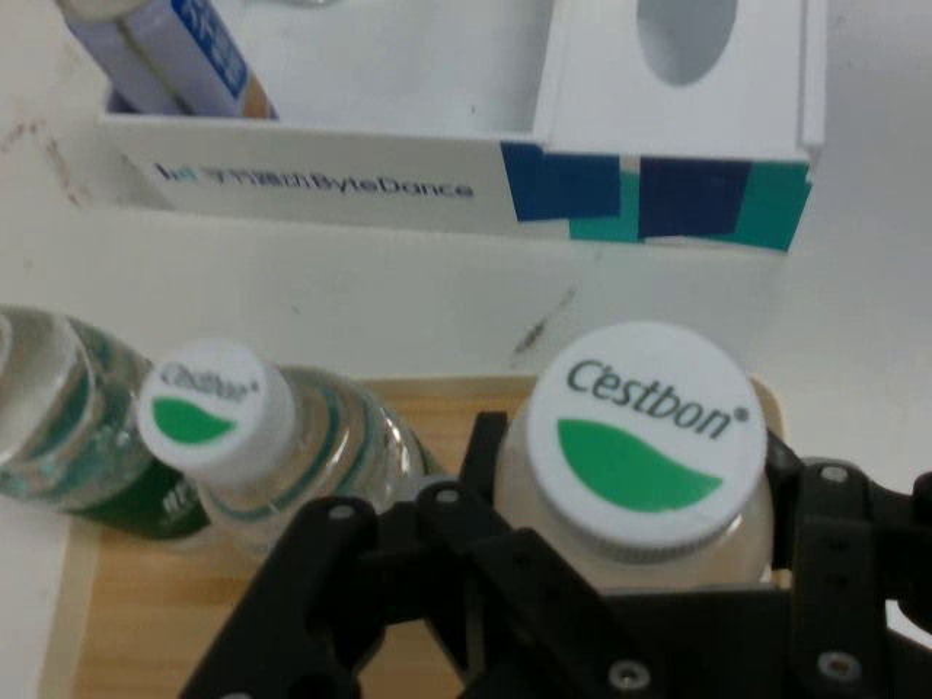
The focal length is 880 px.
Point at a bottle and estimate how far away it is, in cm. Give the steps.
Location: (632, 452)
Endpoints: (498, 462), (764, 451)
Size in pixels = sqrt((764 - 498)**2 + (462 - 451)**2) = 266 px
Actual size ~ 4.6 cm
Distance = focal length * actual size / size in pixels = 880 * 4.6 / 266 = 15.2 cm
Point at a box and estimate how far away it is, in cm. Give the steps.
Location: (587, 120)
Endpoints: (102, 125), (823, 125)
Size in pixels = 823 - 102 = 721 px
Actual size ~ 29.6 cm
Distance = focal length * actual size / size in pixels = 880 * 29.6 / 721 = 36.1 cm
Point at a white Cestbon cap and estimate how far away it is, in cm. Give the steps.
Location: (219, 415)
Endpoints: (152, 372), (285, 452)
Size in pixels = sqrt((285 - 152)**2 + (452 - 372)**2) = 155 px
Actual size ~ 3.5 cm
Distance = focal length * actual size / size in pixels = 880 * 3.5 / 155 = 19.9 cm
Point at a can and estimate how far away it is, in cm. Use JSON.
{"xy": [169, 57], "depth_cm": 35.4}
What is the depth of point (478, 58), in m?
0.460
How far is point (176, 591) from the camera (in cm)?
38.0
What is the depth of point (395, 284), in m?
0.424
